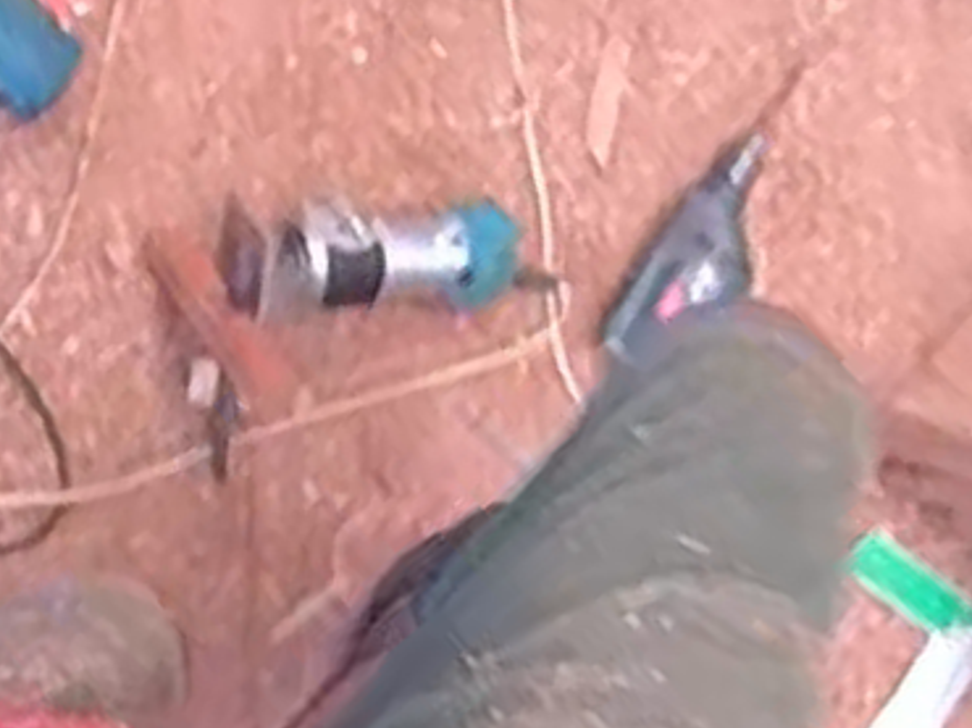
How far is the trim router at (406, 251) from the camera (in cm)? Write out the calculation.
Opposite edges: (221, 276), (552, 276)
Actual size ≈ 25.5 cm
Size in pixels = 552 - 221 = 331 px
Focal length ≈ 1810 px
Depth = focal length · actual size / size in pixels = 1810 · 25.5 / 331 = 139.4 cm
